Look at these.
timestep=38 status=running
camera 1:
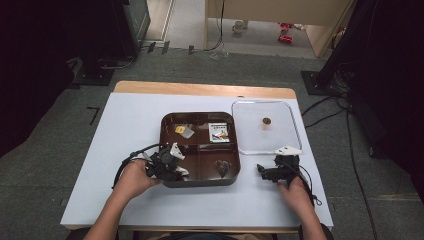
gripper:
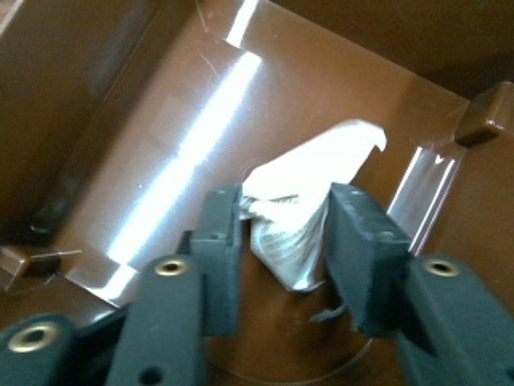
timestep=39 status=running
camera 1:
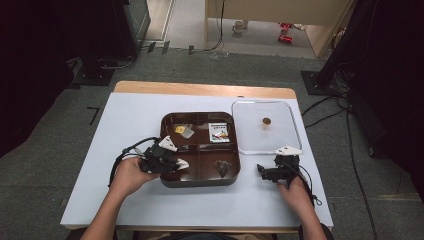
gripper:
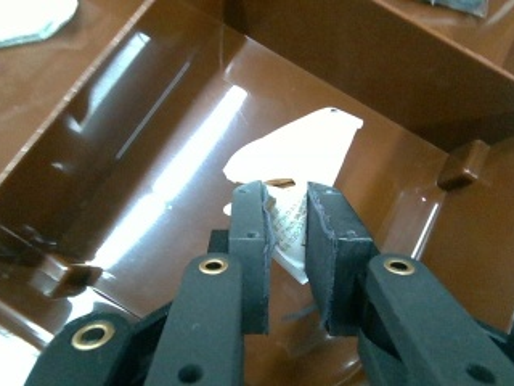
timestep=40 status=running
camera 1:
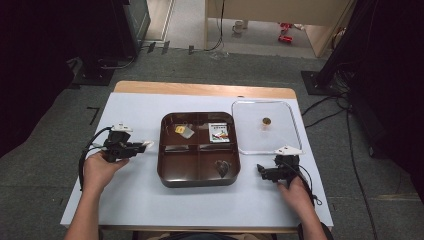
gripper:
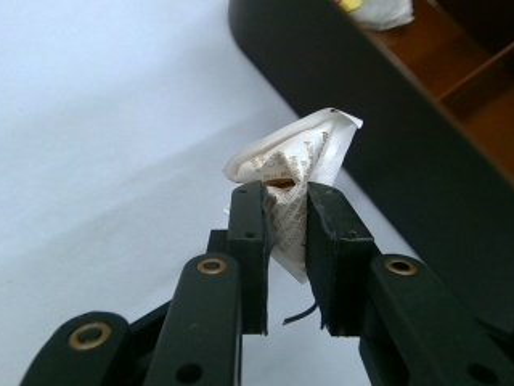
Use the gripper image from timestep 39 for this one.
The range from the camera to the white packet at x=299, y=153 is 0.110 m.
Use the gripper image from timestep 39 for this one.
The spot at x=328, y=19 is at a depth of 0.123 m.
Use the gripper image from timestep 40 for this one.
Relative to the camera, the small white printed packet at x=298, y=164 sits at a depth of 0.103 m.
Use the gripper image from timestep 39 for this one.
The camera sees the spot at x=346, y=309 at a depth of 0.078 m.
